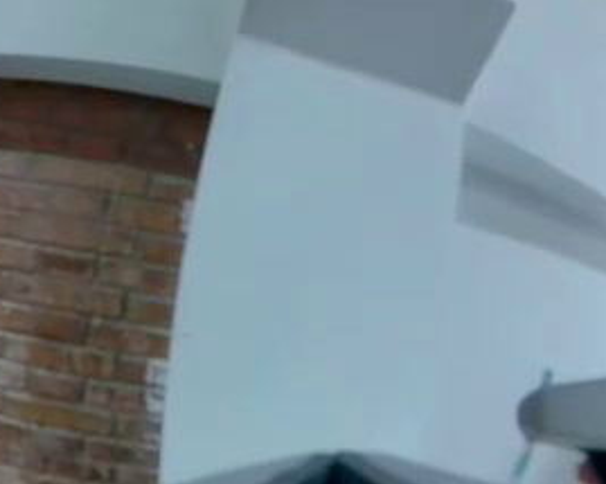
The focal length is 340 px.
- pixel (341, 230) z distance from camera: 0.49 m
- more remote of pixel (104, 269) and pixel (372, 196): pixel (104, 269)
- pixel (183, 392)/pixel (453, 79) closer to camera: pixel (183, 392)
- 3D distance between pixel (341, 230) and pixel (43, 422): 0.67 m
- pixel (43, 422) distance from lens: 0.52 m
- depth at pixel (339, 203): 0.50 m
